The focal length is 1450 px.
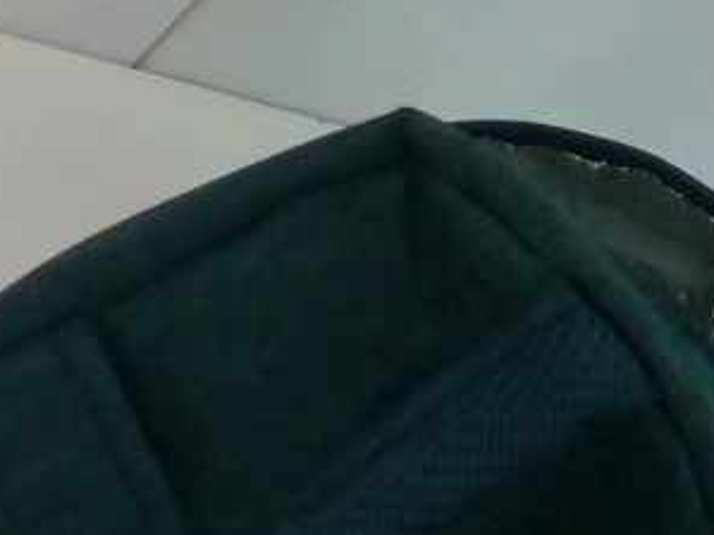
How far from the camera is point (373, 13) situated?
0.522 meters

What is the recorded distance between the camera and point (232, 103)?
545 millimetres

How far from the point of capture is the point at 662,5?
1.924 ft

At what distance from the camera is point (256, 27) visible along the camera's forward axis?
506mm

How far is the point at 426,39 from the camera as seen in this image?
0.548 m

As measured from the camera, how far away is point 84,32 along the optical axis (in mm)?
478

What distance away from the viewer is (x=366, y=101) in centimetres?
57.4

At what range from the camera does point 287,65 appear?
1.749 ft

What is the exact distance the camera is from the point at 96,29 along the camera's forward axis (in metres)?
0.479
